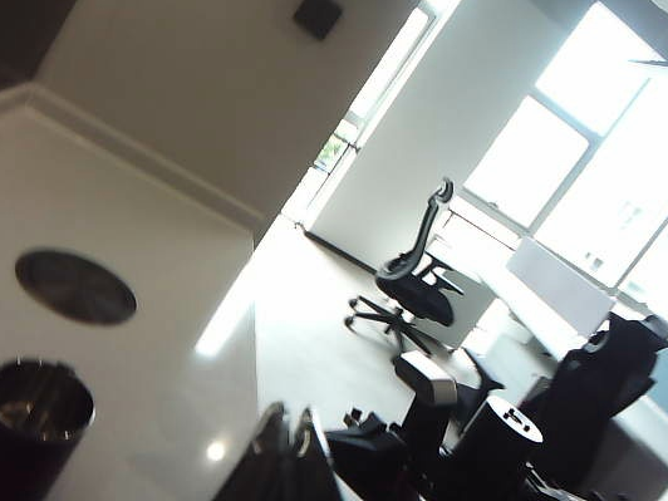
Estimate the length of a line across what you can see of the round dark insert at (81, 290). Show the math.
True size ~ 16.3 cm
Edges: (19, 259), (131, 315)
Size in pixels = sqrt((131 - 19)**2 + (315 - 259)**2) = 125 px
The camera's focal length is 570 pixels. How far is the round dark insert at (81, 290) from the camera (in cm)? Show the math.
Distance = focal length * true size / size in pixels = 570 * 16.3 / 125 = 74.3 cm
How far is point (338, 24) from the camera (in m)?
1.289
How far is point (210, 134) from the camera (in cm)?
131.2
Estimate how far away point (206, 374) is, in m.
0.788
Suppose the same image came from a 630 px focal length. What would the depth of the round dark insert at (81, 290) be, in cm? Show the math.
Distance = focal length * true size / size in pixels = 630 * 16.3 / 125 = 82.2 cm
